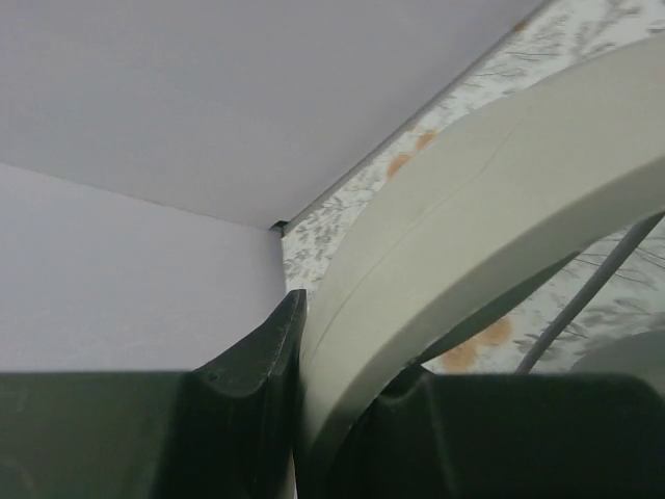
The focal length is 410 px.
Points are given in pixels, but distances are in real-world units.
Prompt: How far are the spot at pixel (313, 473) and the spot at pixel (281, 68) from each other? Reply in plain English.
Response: Straight-line distance, the spot at pixel (313, 473) to the spot at pixel (281, 68): 40.3 cm.

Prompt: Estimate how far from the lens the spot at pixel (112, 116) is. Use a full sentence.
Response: The distance between the lens and the spot at pixel (112, 116) is 43.6 cm.

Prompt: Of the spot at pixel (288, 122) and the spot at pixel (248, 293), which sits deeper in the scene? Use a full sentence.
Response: Between the spot at pixel (288, 122) and the spot at pixel (248, 293), the object deeper in the scene is the spot at pixel (248, 293).

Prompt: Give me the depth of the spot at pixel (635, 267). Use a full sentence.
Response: By my estimate, the spot at pixel (635, 267) is 25.8 cm from the camera.

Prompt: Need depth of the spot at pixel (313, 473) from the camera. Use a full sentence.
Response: The range from the camera to the spot at pixel (313, 473) is 7.6 cm.

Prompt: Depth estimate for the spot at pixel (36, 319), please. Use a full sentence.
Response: From the viewpoint of this photo, the spot at pixel (36, 319) is 42.0 cm away.

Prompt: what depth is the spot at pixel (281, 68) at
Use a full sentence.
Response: In this image, the depth of the spot at pixel (281, 68) is roughly 40.6 cm.

